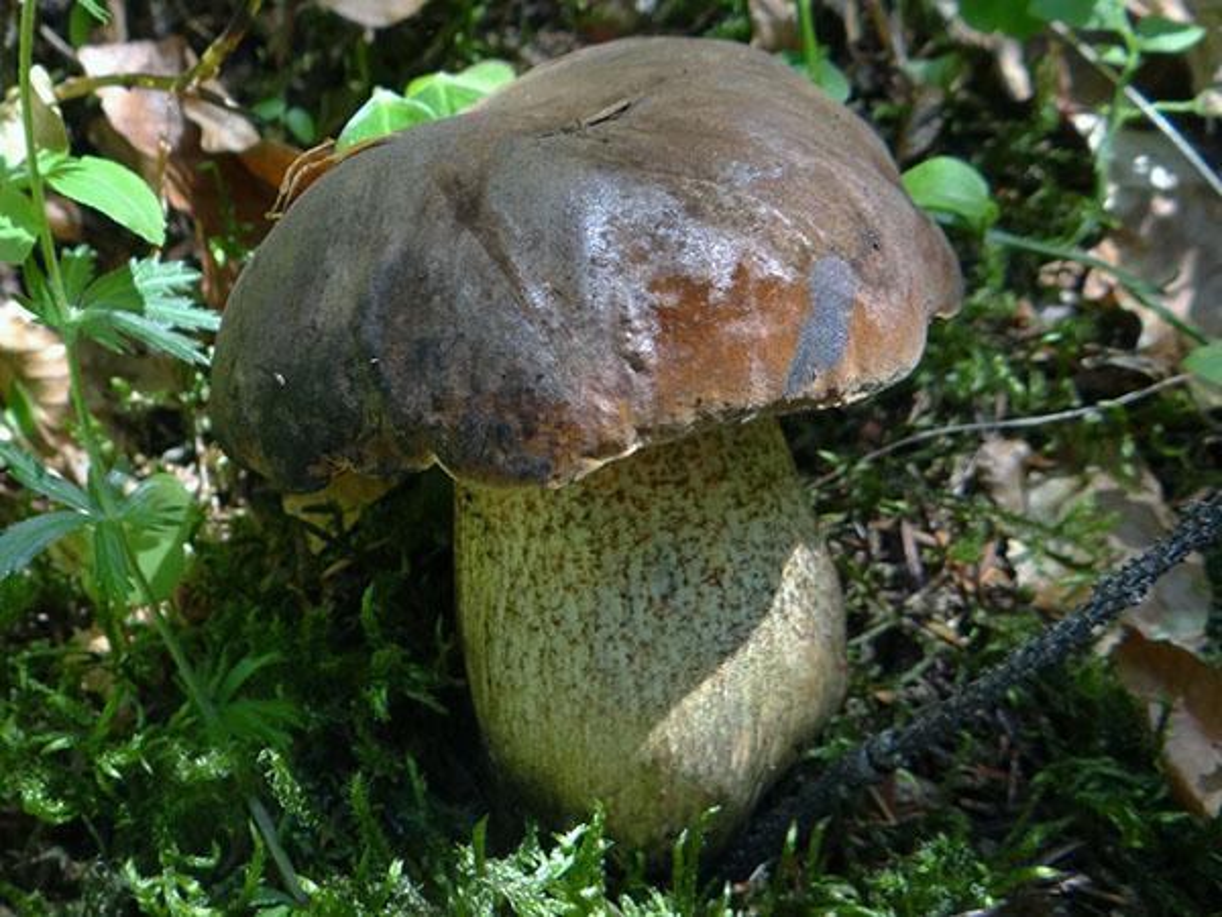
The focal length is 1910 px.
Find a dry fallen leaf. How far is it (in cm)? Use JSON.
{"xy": [190, 151], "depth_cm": 36.3}
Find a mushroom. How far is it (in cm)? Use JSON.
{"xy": [603, 400], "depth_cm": 25.1}
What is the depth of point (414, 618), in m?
0.333
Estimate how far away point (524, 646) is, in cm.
29.5
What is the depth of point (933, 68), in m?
0.377
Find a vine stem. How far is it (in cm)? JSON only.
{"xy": [1011, 422], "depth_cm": 34.6}
